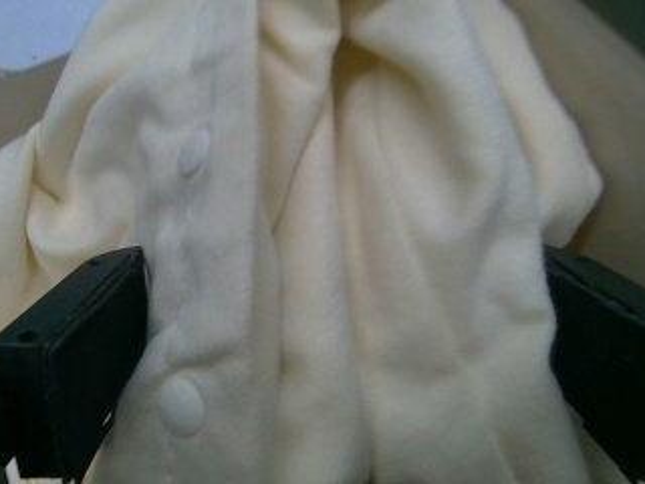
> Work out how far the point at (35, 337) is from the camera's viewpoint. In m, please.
0.059
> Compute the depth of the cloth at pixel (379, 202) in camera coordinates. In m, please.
0.083
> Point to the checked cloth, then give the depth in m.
not in frame
